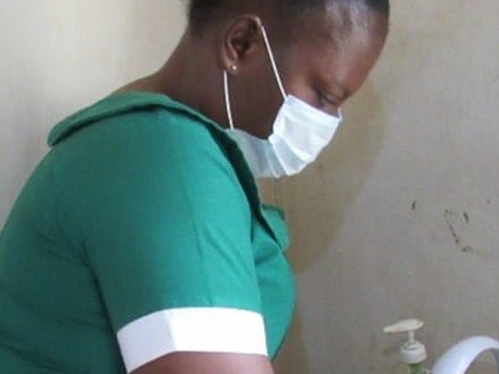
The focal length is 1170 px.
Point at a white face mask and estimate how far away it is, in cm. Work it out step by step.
Location: (287, 130)
Edges: (257, 23), (300, 170)
Size in pixels = √((300 - 257)² + (170 - 23)²) = 153 px
Actual size ≈ 14.7 cm
Depth = focal length × actual size / size in pixels = 1170 × 14.7 / 153 = 112.4 cm
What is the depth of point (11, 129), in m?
1.317
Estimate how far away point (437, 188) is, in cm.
138.0
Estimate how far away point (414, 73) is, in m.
1.377
